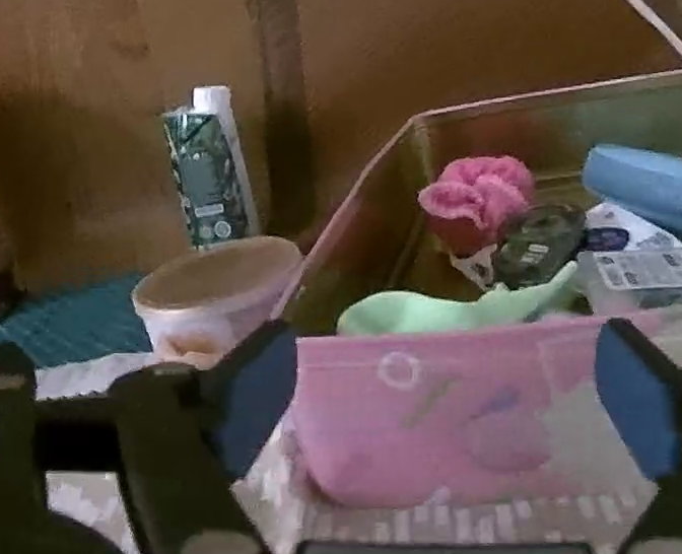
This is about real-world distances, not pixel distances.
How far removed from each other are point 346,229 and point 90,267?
365 mm

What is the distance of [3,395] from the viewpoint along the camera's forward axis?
89mm

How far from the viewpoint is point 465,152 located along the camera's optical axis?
19.96 inches

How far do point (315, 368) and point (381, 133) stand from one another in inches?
14.75

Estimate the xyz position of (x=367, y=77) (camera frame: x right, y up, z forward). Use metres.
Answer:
(0.020, 0.154, 0.576)

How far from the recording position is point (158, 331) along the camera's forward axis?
13.59 inches

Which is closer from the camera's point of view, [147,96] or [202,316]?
[202,316]

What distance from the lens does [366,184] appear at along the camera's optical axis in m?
0.395

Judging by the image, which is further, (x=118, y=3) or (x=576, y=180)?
(x=118, y=3)

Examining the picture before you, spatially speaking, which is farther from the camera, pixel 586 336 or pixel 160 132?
pixel 160 132

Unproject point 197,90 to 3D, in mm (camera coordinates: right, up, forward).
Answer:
(-110, 136, 551)

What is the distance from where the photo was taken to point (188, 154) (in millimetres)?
549

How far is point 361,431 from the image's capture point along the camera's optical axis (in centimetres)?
25.1

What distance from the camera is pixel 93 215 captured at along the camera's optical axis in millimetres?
629

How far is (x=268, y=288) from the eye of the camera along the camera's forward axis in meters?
0.341

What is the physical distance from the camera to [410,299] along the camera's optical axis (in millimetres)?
293

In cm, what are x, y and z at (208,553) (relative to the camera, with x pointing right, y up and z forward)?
(-1.2, -2.5, 6.3)

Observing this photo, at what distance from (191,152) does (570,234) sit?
0.976ft

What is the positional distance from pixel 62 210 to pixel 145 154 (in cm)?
9.3

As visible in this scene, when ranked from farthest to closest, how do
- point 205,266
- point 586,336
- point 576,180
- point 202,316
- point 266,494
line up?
point 576,180 → point 205,266 → point 202,316 → point 266,494 → point 586,336

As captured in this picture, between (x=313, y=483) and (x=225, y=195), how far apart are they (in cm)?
32.0

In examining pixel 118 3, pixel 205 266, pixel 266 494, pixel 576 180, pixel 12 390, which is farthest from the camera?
pixel 118 3

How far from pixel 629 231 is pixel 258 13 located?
1.134 feet
